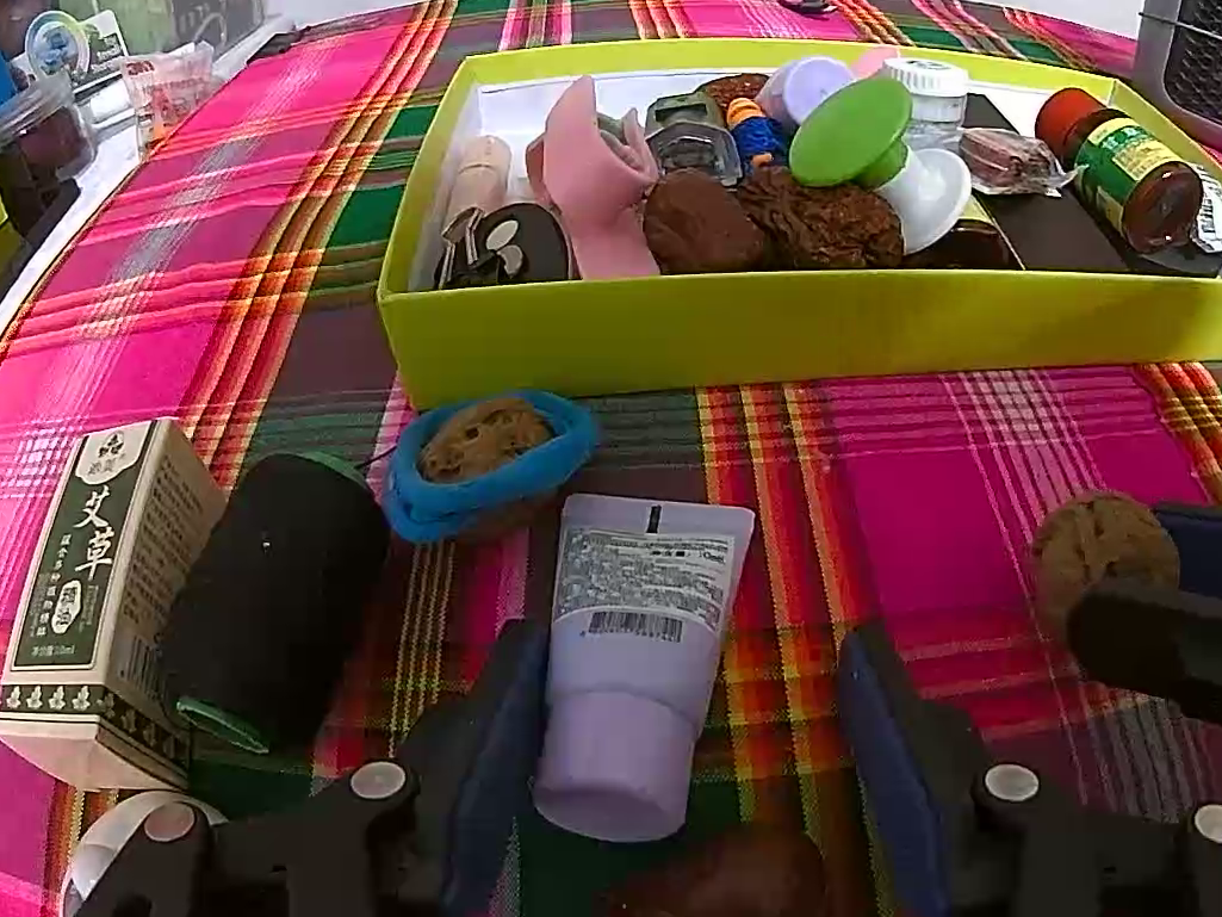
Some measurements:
required jaw opening for the lavender tube: 0.026m.
depth to the lavender tube: 0.107m.
